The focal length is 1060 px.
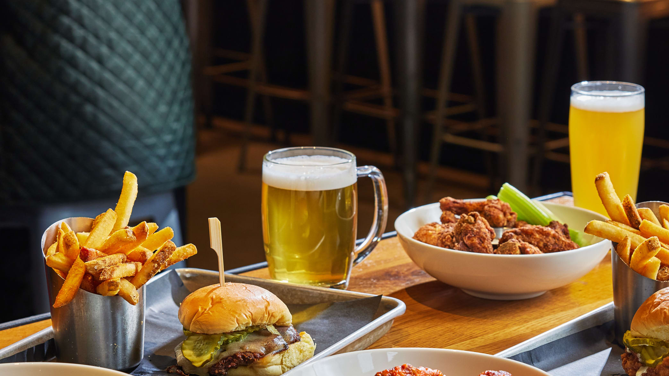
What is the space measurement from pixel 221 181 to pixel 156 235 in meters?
4.53

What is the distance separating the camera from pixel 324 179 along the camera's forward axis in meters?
1.40

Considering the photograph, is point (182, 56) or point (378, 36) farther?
point (378, 36)

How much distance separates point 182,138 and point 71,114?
0.36 meters

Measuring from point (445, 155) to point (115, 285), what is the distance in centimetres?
467

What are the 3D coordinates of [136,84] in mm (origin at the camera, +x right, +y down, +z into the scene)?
(-534, -278, 2912)

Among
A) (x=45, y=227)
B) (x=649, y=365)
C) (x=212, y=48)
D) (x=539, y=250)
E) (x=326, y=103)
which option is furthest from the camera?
(x=212, y=48)

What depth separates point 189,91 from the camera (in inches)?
124

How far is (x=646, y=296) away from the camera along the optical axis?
119 centimetres

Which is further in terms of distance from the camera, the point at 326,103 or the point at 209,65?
the point at 209,65

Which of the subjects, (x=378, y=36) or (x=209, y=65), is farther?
(x=209, y=65)

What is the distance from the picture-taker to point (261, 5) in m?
5.20

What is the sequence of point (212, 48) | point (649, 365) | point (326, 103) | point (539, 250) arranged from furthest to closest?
point (212, 48)
point (326, 103)
point (539, 250)
point (649, 365)

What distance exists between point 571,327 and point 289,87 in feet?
17.6

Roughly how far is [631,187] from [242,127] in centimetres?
526

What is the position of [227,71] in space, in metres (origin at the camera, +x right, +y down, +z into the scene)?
(-0.61, -0.66, 6.13)

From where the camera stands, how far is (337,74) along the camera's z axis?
527 cm

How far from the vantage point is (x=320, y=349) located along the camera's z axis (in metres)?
1.18

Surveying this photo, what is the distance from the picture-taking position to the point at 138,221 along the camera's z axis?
3126mm

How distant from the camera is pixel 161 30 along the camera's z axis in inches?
117

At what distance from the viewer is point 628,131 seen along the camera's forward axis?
1.66m

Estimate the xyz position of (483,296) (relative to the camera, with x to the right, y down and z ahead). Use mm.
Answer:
(201, 146, 1414)

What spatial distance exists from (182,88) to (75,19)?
1.35 ft
